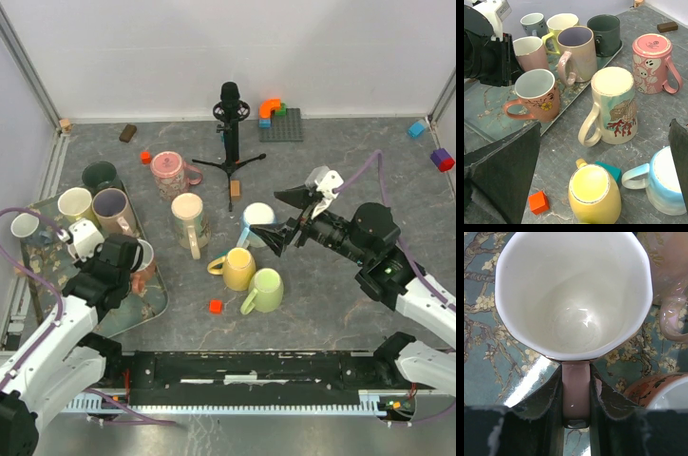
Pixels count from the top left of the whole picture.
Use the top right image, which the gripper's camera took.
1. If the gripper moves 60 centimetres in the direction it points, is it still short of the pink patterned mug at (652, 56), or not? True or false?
False.
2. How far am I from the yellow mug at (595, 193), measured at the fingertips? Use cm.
~18.3 centimetres.
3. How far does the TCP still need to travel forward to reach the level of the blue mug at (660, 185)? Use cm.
~2.4 centimetres.
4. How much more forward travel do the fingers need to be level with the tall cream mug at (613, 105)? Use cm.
~15.1 centimetres.
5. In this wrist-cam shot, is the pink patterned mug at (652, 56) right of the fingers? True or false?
True.
